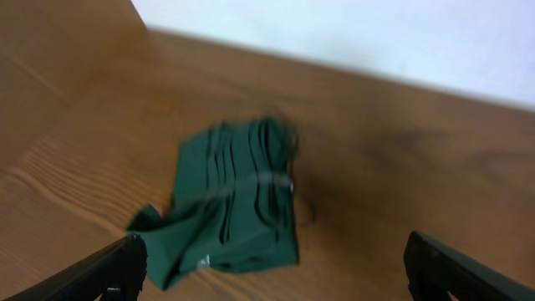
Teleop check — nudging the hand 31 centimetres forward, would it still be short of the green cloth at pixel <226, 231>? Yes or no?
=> no
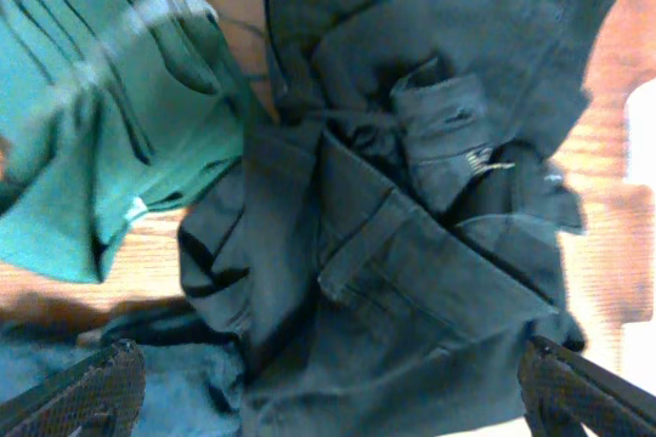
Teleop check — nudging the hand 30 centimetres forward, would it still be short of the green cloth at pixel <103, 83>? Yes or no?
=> no
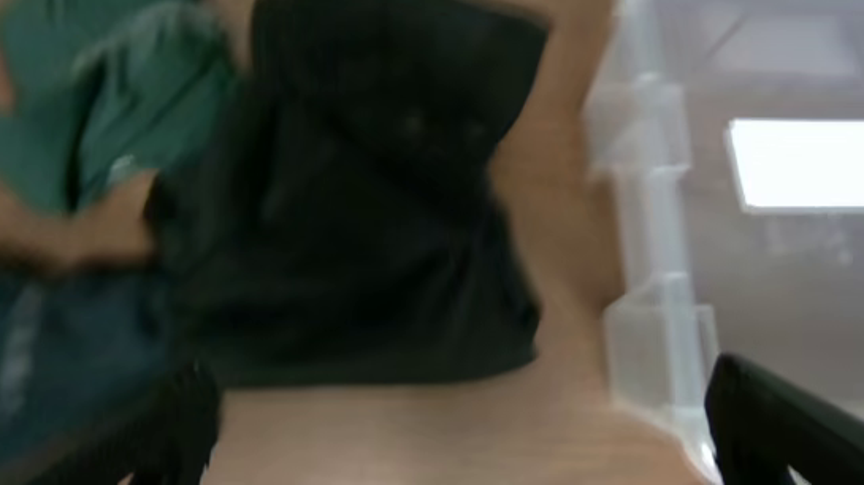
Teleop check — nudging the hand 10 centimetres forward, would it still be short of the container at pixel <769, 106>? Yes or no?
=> yes
